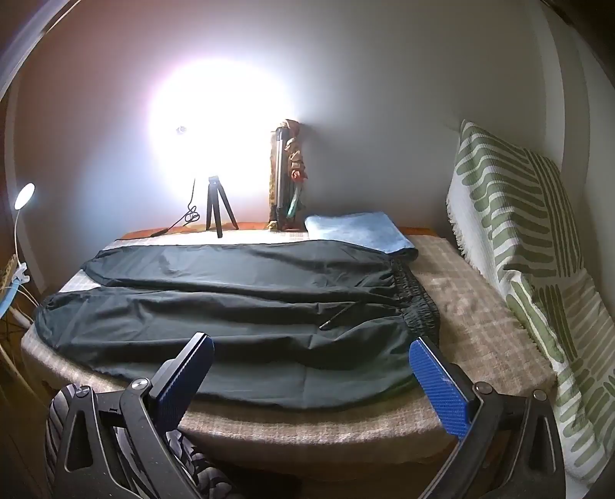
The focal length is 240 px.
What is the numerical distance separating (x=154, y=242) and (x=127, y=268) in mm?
155

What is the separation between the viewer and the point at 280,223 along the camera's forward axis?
659mm

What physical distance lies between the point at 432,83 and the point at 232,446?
98.2 cm

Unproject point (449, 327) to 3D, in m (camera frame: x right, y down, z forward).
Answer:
(0.252, 0.110, 0.355)

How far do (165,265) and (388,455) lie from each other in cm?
58.7

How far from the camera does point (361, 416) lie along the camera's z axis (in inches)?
8.95

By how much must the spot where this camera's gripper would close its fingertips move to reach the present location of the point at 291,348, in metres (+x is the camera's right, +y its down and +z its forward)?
(-0.023, 0.072, 0.167)

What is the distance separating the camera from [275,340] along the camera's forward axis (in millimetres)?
300

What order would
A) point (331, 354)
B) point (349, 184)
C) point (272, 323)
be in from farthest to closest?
point (349, 184) > point (272, 323) > point (331, 354)

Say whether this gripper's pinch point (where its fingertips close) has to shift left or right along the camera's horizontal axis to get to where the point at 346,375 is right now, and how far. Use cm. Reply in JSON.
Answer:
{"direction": "right", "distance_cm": 4.8}

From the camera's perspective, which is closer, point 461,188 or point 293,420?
point 293,420

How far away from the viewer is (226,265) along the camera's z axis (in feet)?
1.63

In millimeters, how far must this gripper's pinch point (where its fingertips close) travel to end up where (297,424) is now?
168

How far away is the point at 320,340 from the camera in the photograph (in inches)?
11.94

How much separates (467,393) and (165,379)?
0.11 meters

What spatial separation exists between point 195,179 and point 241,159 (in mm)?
160

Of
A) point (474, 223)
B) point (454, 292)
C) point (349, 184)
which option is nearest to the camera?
point (454, 292)

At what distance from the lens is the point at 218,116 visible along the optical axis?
0.54 meters

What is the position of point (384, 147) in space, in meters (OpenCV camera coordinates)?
(0.233, -0.361, 0.631)

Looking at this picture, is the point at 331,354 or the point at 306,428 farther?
the point at 331,354

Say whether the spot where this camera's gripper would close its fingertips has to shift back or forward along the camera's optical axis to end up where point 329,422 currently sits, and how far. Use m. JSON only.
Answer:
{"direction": "forward", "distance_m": 0.093}

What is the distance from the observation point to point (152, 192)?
64.4 cm

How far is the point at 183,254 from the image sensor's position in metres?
0.54

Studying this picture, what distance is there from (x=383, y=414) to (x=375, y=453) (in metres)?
0.06

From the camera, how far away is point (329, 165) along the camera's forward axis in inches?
25.93

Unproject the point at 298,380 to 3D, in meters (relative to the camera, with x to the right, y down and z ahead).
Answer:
(-0.011, 0.143, 0.268)
